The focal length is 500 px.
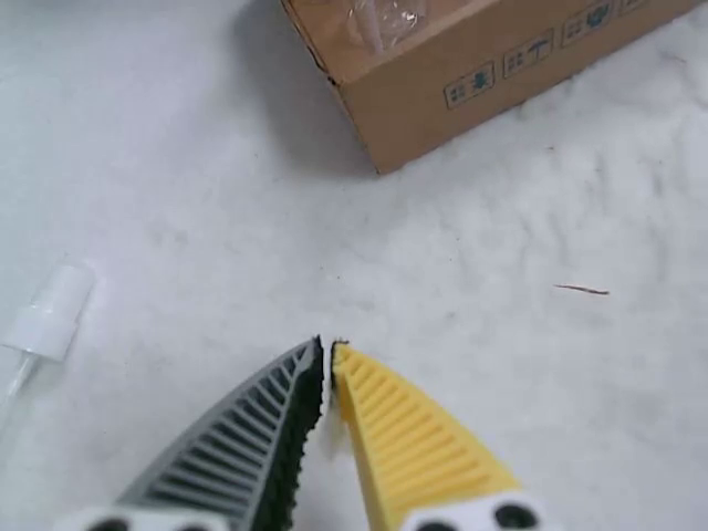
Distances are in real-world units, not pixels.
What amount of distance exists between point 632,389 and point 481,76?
10.5 cm

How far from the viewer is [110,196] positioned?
0.774 feet

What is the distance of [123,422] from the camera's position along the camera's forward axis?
0.19m

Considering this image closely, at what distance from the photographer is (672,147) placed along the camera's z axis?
161mm

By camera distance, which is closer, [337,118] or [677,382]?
[677,382]

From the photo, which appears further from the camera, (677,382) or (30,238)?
(30,238)

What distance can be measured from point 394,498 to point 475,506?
0.049 ft

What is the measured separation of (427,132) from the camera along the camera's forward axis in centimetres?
17.7

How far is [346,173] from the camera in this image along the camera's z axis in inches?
7.78

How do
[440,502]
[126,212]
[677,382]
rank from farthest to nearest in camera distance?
[126,212]
[677,382]
[440,502]

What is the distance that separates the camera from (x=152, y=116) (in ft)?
0.81

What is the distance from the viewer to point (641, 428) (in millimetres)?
135

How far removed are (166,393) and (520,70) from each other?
17.0 cm

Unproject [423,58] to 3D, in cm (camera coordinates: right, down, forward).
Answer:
(2.0, -6.1, 14.7)

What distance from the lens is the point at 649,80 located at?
172mm

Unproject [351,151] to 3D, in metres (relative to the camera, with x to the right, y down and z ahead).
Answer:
(-0.001, -0.047, 0.201)

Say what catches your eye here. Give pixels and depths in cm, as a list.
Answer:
- box [497,68]: 16.3 cm

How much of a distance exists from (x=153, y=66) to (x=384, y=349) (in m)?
0.20
